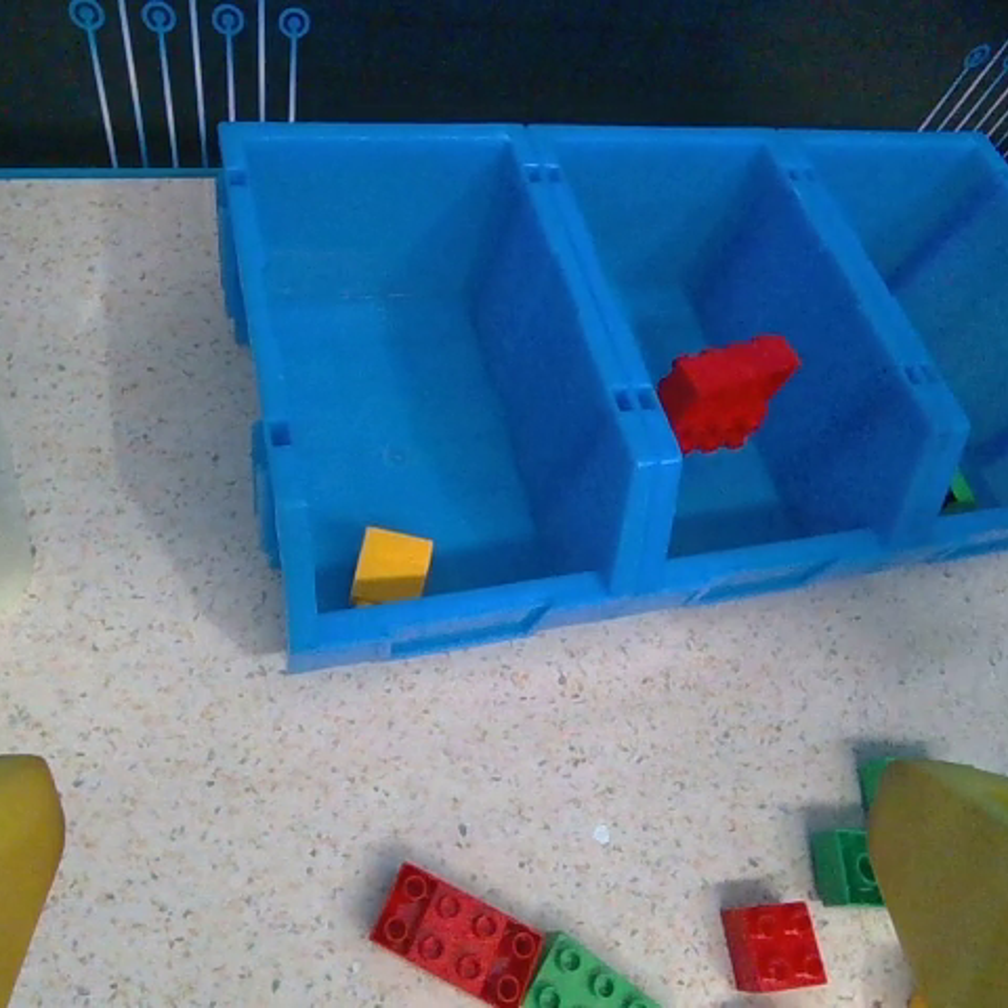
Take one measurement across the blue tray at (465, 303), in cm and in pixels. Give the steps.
Physical span: about 24.8 cm
Edges: (646, 128), (717, 599)
Span in pixels = sqrt((717 - 646)^2 + (599 - 128)^2) = 476 px
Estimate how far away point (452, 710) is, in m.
0.379
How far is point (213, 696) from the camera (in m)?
0.362
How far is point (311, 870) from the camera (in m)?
0.336
